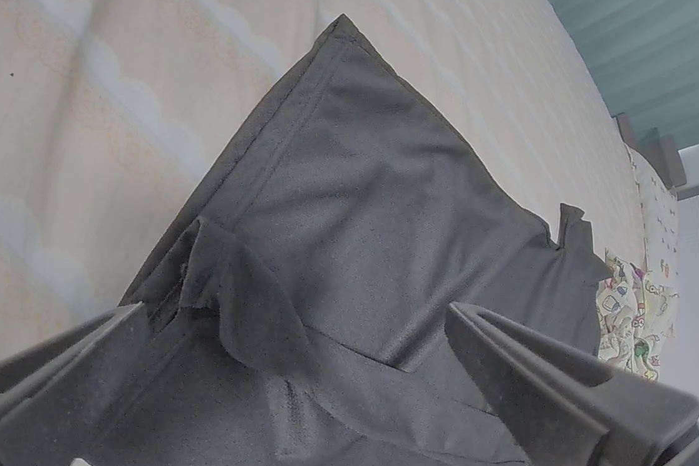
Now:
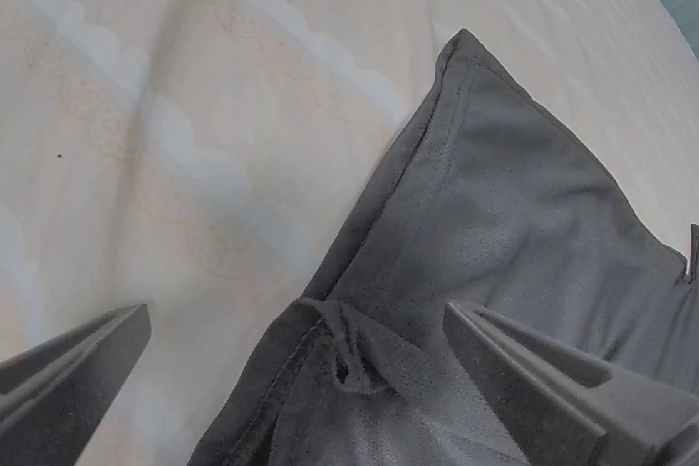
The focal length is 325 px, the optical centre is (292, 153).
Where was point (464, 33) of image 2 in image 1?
[343, 17]
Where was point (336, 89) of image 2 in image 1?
[233, 47]
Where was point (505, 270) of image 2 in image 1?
[361, 194]
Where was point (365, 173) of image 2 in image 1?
[249, 109]
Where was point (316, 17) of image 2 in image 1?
out of view
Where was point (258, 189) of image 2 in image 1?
[166, 110]
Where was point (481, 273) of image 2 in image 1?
[339, 192]
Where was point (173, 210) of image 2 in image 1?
[100, 120]
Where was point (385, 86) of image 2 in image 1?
[272, 49]
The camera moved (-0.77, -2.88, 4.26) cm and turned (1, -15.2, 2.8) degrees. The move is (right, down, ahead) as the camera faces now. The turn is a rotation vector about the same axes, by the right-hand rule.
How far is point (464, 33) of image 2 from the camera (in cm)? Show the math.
In image 1: (343, 17)
Lens distortion: too large to triangulate
Depth by eye ≈ 16.9 cm
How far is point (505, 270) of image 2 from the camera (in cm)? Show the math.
In image 1: (361, 194)
Lens distortion: too large to triangulate
Depth by eye ≈ 12.6 cm
